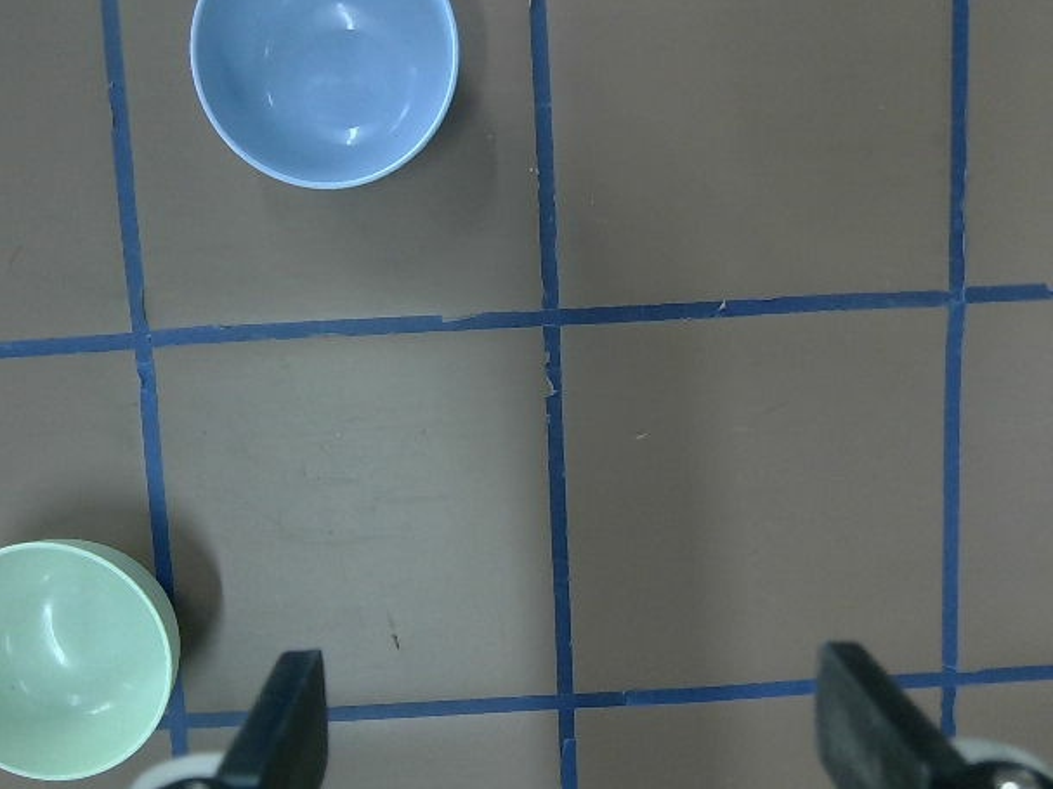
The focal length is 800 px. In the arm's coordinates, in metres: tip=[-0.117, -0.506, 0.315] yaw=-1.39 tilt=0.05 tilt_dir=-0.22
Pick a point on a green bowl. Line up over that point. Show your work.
Green bowl: pixel (59, 628)
Going straight down, the gripper lands at: (516, 437)
Gap right in the image ≈ -0.277 m
Gap up in the image ≈ -0.108 m
Image right, in the arm's axes = (cos(yaw), sin(yaw)) = (cos(-1.39), sin(-1.39)) = (0.180, -0.984)
Image up, in the arm's axes = (-sin(yaw), cos(yaw)) = (0.984, 0.180)
Move = gap right × image right + gap up × image up = -0.277 × (0.180, -0.984) + (-0.108) × (0.984, 0.180) = (-0.156, 0.253) m
Goal = tip + move = (-0.117, -0.506) + (-0.156, 0.253) = (-0.273, -0.253) m
Distance to move = √((-0.156)² + 0.253²) = 0.297 m
Lined up already (within 0.02 m)? 0.297 ≥ 0.02, so no
